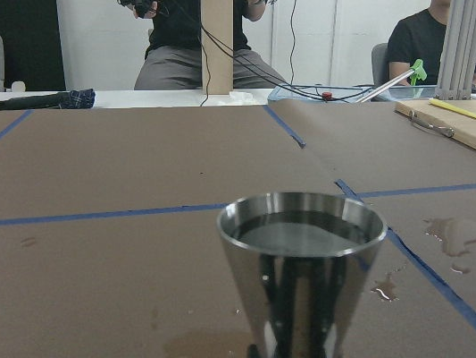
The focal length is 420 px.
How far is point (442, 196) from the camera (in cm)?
42.6
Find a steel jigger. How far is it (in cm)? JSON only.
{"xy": [301, 268], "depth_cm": 14.4}
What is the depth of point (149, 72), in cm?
150.3
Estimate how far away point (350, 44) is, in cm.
280.5
